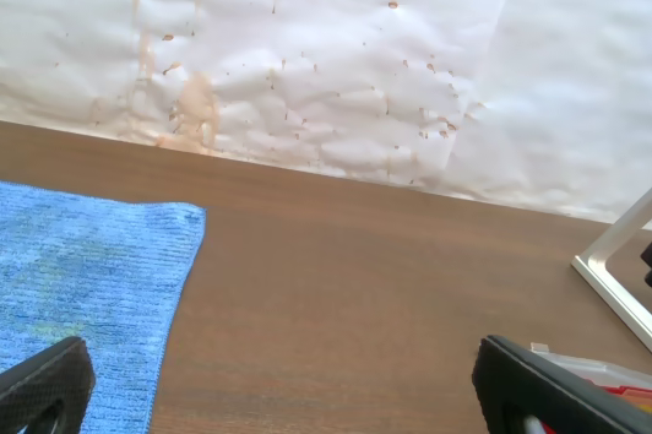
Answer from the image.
Could you estimate how far the cloth at x=30, y=266 is from the fingertips of the gripper (cm)? Roughly is fine.

32 centimeters

